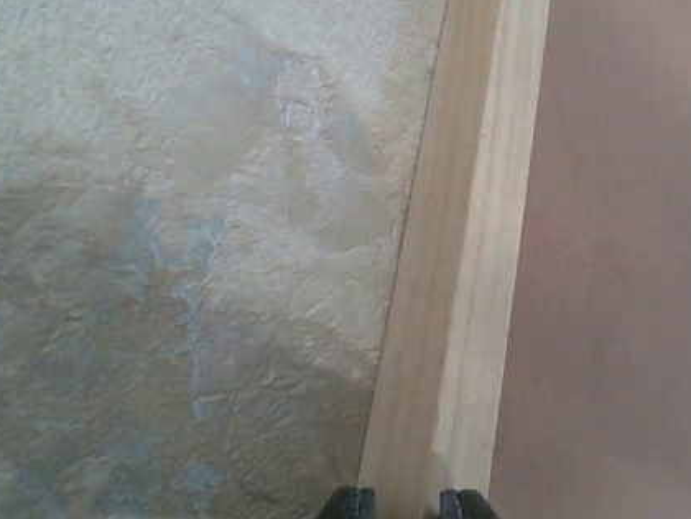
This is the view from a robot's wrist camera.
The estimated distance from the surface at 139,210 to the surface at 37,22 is 1 inch.
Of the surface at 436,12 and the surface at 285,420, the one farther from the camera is the surface at 436,12.
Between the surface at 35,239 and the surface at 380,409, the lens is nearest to the surface at 35,239.
